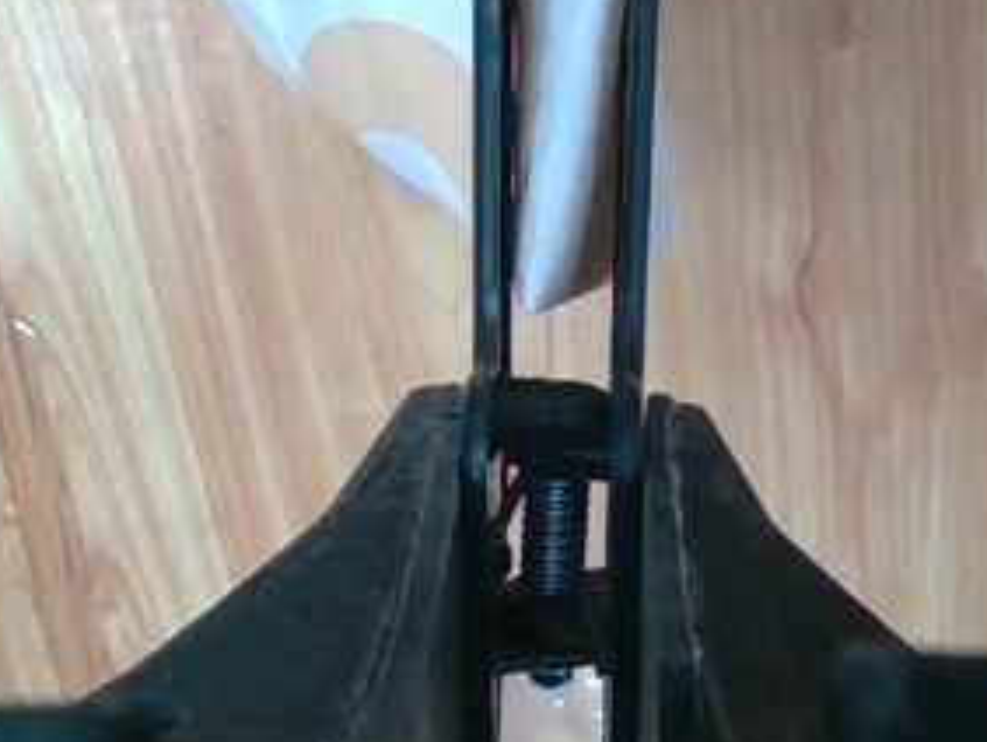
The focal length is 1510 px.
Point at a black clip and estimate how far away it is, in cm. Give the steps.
Location: (547, 432)
Opposite edges: (464, 427), (643, 432)
Size in pixels = sqrt((643 - 464)^2 + (432 - 427)^2) = 179 px
True size ≈ 1.5 cm
Depth = focal length * true size / size in pixels = 1510 * 1.5 / 179 = 12.7 cm
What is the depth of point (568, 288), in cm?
13.8
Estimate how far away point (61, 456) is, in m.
0.35
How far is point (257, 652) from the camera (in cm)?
8.3
